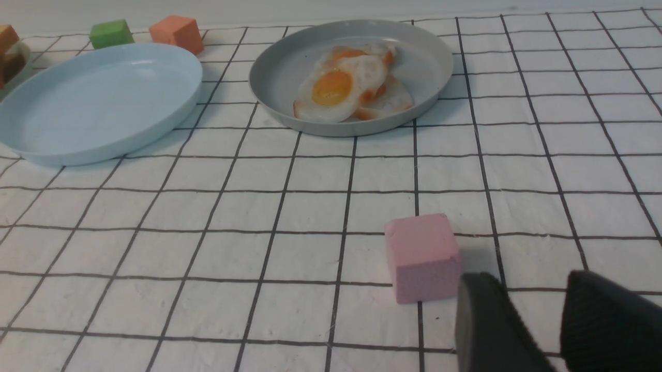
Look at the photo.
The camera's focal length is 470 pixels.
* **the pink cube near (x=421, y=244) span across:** 3.7 cm
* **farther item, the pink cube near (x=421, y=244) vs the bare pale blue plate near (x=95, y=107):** The bare pale blue plate
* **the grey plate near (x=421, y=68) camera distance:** 45.3 cm
